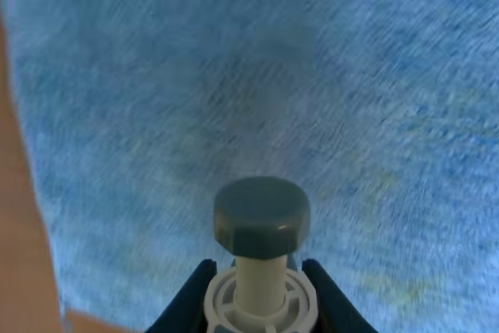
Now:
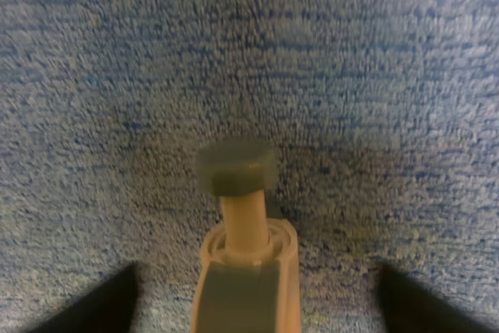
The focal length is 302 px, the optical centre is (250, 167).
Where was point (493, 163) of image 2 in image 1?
out of view
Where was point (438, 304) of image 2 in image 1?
on the gripper
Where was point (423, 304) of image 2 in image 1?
on the gripper
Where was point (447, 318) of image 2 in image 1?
on the gripper
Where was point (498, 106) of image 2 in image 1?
out of view
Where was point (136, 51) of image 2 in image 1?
out of view
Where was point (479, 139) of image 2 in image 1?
out of view
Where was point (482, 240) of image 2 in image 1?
out of view
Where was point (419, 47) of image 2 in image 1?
out of view
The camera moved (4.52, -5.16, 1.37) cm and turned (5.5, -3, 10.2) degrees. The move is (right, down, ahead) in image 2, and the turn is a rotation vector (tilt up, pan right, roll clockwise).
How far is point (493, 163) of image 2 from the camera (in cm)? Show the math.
Match in image 1: out of view, so can't triangulate
Depth ≈ 8.6 cm
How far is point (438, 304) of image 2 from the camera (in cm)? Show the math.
Match in image 1: it moves with the camera, so can't triangulate
Depth ≈ 7.0 cm
